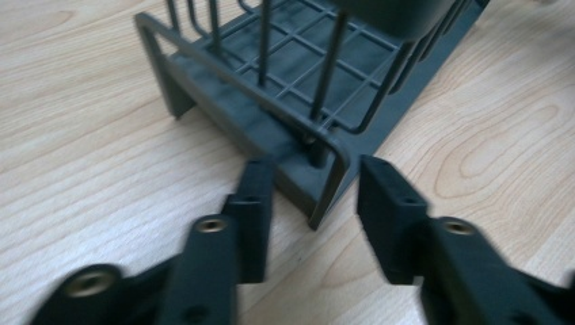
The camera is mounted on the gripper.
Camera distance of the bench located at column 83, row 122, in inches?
about 5.8 inches
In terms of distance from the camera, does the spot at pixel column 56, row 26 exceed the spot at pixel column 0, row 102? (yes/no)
yes
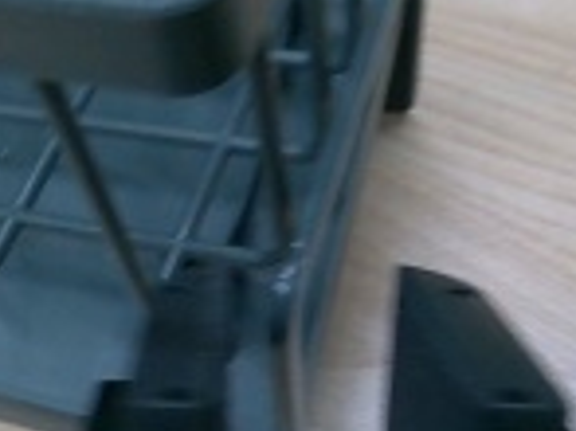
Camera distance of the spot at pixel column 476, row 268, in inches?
about 6.7 inches
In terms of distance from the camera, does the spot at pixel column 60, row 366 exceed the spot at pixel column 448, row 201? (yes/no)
no
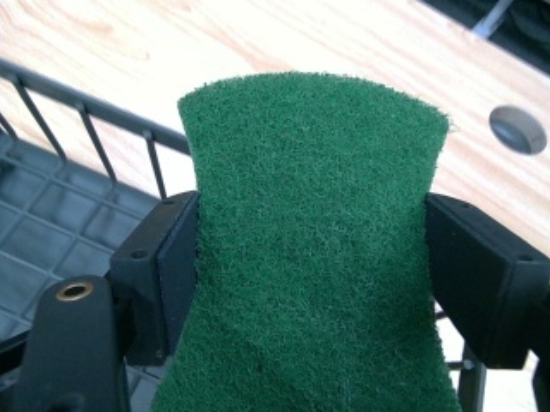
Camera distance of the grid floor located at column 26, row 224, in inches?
about 7.2 inches
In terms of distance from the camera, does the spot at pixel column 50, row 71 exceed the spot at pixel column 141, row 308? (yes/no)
yes
